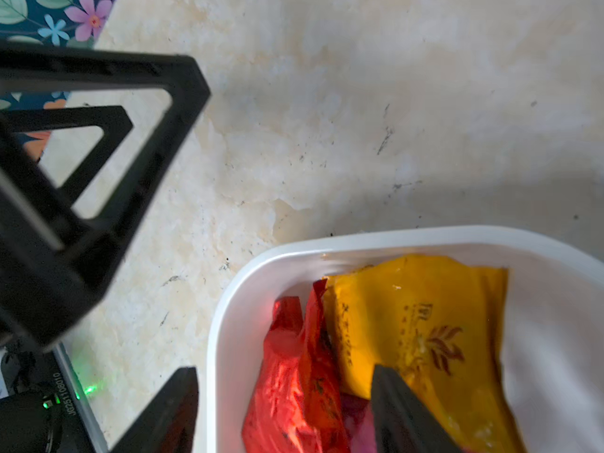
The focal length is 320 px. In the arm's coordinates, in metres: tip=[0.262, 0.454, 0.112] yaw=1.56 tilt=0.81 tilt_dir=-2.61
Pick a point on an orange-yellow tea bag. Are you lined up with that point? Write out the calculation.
Orange-yellow tea bag: pixel (415, 312)
Going straight down, the gripper lands at: (332, 347)
Offset right in the image ≈ 0.039 m
Offset up in the image ≈ 0.018 m
Image right, in the arm's axes = (cos(yaw), sin(yaw)) = (cos(1.56), sin(1.56)) = (0.011, 1.000)
Image up, in the arm's axes = (-sin(yaw), cos(yaw)) = (-1.000, 0.011)
Move = offset right × image right + offset up × image up = 0.039 × (0.011, 1.000) + 0.018 × (-1.000, 0.011) = (-0.018, 0.039) m
Target = tip + move = (0.262, 0.454) + (-0.018, 0.039) = (0.244, 0.493) m
Length of the move = √((-0.018)² + 0.039²) = 0.043 m
Lined up (within 0.02 m)? 0.043 ≥ 0.02, so no
